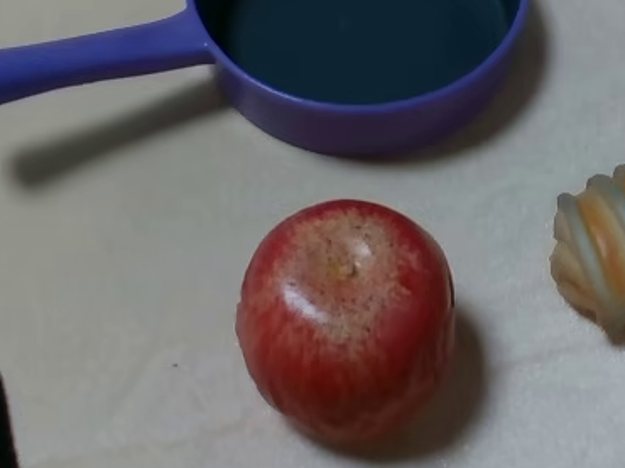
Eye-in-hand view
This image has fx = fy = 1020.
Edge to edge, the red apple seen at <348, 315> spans 7.5 cm.
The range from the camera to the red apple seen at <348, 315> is 31.5 cm.
